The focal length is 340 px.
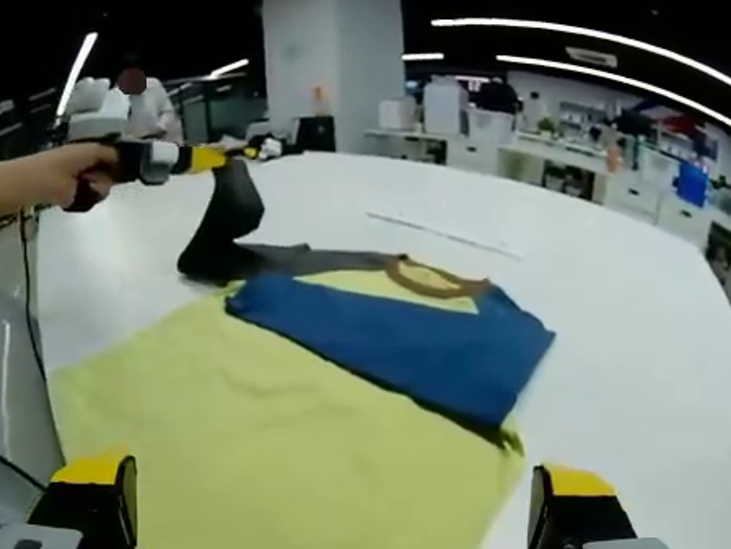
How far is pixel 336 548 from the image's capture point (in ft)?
0.460

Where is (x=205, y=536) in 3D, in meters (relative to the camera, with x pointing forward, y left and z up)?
(0.138, 0.087, -0.148)

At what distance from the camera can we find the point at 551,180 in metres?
4.088

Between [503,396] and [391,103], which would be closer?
[503,396]

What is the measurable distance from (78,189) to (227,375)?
0.826ft

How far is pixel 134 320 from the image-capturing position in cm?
33.2

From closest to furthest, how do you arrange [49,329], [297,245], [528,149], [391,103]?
1. [49,329]
2. [297,245]
3. [528,149]
4. [391,103]

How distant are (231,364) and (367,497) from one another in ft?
0.543

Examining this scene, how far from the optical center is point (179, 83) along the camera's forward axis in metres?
4.297

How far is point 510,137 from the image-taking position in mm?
2243

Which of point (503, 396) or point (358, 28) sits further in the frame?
point (358, 28)

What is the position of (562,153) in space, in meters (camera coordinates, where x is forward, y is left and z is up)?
(2.181, -1.488, 0.917)

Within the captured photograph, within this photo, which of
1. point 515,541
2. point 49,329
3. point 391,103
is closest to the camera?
point 515,541

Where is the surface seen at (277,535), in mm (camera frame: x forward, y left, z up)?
(145, 44, -142)

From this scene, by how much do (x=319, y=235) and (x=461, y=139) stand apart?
6.985 ft

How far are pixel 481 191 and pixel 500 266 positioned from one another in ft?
1.404

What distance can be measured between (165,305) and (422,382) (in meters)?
0.306

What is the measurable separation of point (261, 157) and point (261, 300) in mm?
1093

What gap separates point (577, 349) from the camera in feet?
0.974

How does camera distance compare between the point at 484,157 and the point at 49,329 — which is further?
the point at 484,157

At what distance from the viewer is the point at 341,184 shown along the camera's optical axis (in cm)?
86.1

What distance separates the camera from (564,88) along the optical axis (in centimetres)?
416.0

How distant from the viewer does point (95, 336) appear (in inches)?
11.87
